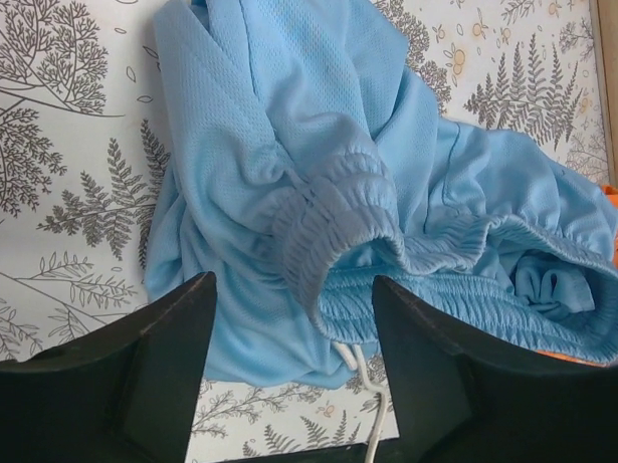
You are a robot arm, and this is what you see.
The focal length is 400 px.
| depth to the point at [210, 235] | 18.0 centimetres |
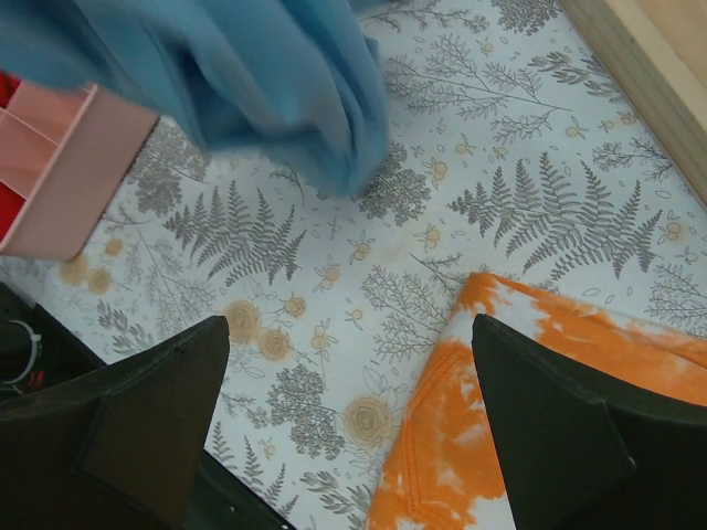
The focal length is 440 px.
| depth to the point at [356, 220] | 38.8 centimetres |
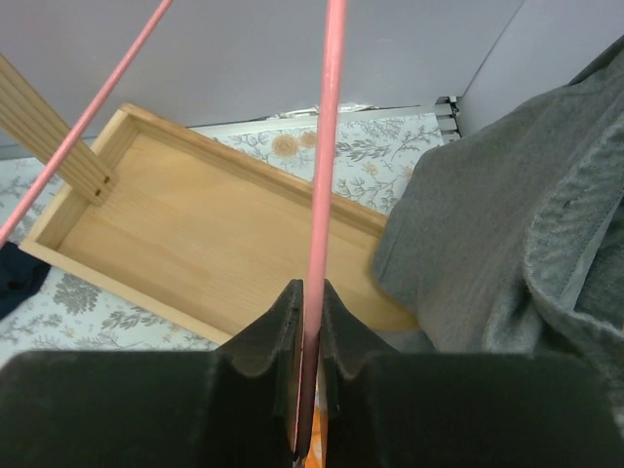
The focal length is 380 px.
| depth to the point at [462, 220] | 41.7 centimetres |
